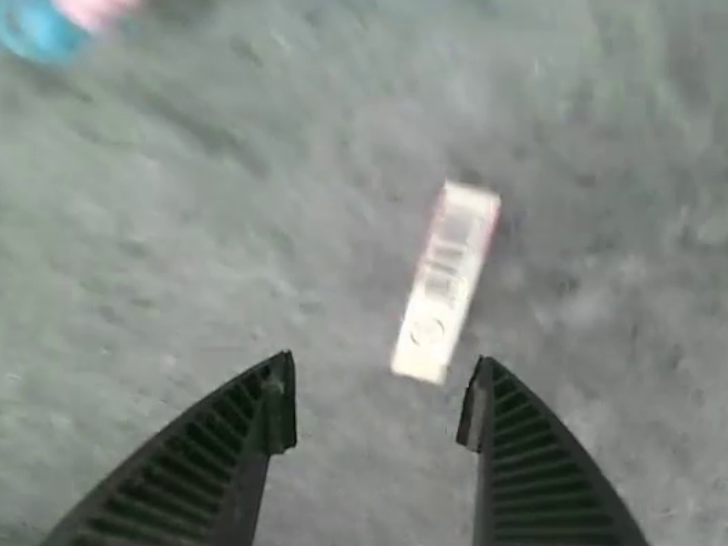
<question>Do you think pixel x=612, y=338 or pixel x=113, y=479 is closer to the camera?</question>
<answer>pixel x=113, y=479</answer>
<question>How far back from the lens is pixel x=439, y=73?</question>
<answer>roughly 17.8 cm</answer>
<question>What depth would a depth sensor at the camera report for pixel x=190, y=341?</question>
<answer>roughly 19.7 cm</answer>
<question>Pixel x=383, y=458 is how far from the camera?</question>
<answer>roughly 21.3 cm</answer>
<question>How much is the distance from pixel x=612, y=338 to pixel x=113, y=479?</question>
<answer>roughly 16.5 cm</answer>
